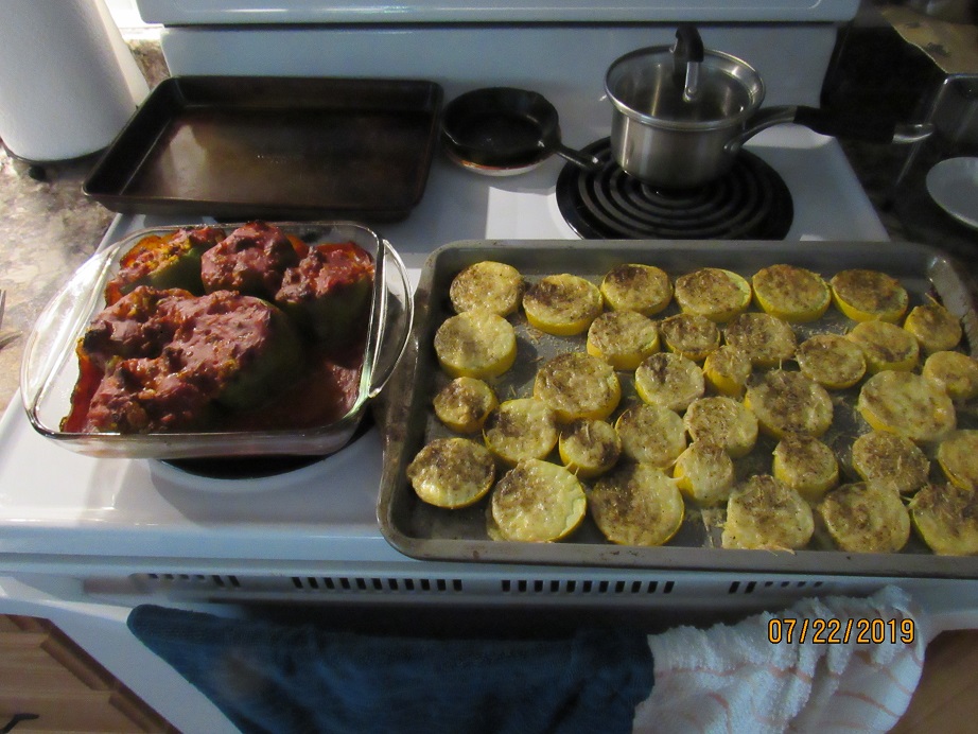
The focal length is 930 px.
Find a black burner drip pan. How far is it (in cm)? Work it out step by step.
Location: (674, 208)
Edges: (557, 199), (792, 208)
Size in the image = sqrt((792 - 557)**2 + (208 - 199)**2) = 235 px
Real size ~ 23.3 cm
Distance = focal length * real size / size in the image = 930 * 23.3 / 235 = 92.2 cm
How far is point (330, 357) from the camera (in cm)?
74.5
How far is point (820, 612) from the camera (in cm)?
69.6
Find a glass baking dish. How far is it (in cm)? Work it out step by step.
Location: (303, 441)
Edges: (23, 384), (408, 330)
Size in the image = sqrt((408 - 23)**2 + (384 - 330)**2) = 389 px
Real size ~ 30.2 cm
Distance = focal length * real size / size in the image = 930 * 30.2 / 389 = 72.2 cm
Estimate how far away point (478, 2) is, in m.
0.97
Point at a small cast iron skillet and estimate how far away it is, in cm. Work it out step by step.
Location: (505, 132)
Edges: (441, 121), (598, 161)
Size in the image = sqrt((598 - 441)**2 + (161 - 121)**2) = 162 px
Real size ~ 17.4 cm
Distance = focal length * real size / size in the image = 930 * 17.4 / 162 = 99.9 cm
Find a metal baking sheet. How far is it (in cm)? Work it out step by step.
Location: (275, 150)
Edges: (100, 159), (434, 140)
Size in the image = sqrt((434 - 100)**2 + (159 - 140)**2) = 335 px
Real size ~ 35.2 cm
Distance = focal length * real size / size in the image = 930 * 35.2 / 335 = 97.7 cm
